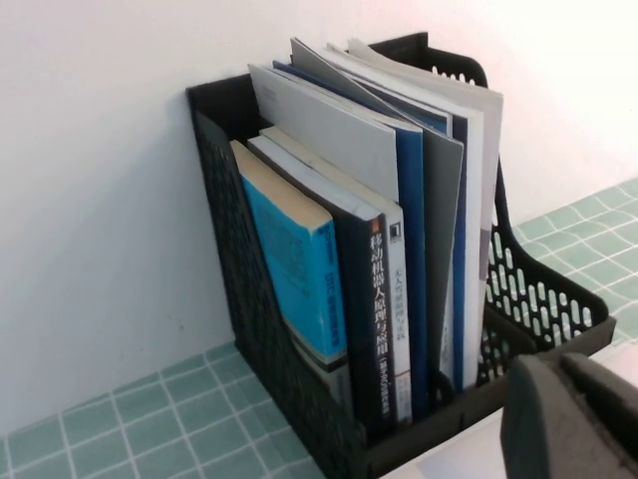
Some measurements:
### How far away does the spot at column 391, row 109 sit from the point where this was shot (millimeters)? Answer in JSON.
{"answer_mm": 378}

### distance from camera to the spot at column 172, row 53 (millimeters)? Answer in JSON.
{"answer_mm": 493}

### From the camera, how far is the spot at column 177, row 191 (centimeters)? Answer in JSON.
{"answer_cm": 54.8}

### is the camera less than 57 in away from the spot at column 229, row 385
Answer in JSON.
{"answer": true}

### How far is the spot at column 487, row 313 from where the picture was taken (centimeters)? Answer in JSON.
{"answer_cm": 55.9}

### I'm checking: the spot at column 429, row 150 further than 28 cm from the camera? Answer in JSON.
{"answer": true}

